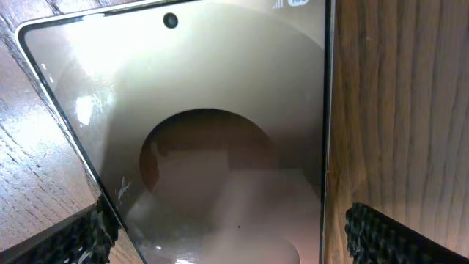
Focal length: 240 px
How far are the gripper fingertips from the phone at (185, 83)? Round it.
It's 6 cm.
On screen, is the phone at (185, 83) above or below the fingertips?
In the photo, the phone at (185, 83) is above the fingertips.
